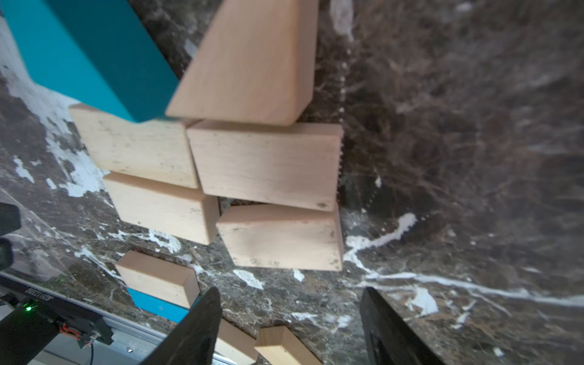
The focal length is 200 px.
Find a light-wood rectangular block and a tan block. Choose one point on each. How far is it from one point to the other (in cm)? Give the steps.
Light-wood rectangular block: at (272, 236), depth ≈ 9.7 cm
Tan block: at (151, 275), depth ≈ 15.0 cm
Gap across the image ≈ 10.2 cm
Depth gap = 15.0 - 9.7 = 5.3 cm
Straight-line distance = √(gap across the image² + depth gap²) = √(10.2² + 5.3²) = 11.5 cm
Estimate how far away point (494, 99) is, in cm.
6.4
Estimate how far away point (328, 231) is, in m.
0.088
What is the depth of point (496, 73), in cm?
6.1
